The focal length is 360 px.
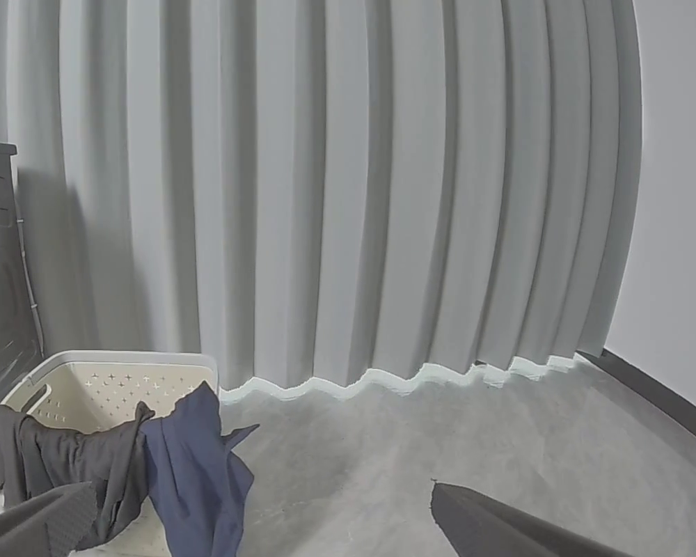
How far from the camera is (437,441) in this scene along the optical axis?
1.025 m

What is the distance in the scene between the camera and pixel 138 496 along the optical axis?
421mm

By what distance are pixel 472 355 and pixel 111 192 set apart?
1.379 meters

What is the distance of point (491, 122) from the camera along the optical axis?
3.756 feet

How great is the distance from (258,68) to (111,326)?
93.4cm

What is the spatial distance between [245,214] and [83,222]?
0.494 meters

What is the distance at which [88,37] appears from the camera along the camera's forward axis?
75.2 centimetres

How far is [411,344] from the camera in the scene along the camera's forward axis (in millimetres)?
1285

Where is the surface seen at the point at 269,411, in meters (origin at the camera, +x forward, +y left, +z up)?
(1.095, 0.240, -0.429)

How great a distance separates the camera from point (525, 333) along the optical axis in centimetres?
144.9

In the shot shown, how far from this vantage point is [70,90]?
80.0 cm

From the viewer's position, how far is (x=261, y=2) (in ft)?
3.005

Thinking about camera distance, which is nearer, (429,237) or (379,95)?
(379,95)

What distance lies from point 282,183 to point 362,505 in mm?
883

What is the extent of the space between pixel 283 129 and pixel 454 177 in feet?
1.879

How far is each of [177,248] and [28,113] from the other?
63.9cm

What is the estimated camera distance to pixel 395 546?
0.658 meters

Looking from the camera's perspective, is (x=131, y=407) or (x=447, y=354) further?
(x=447, y=354)

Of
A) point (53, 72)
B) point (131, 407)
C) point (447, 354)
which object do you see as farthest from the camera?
point (447, 354)

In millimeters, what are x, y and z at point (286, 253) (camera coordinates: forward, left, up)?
(1083, 183, 78)

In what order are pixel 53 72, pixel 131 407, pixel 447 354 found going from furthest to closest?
pixel 447 354 → pixel 53 72 → pixel 131 407

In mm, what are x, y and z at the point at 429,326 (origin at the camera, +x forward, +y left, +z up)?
(1305, -294, -168)

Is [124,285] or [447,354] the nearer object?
[124,285]
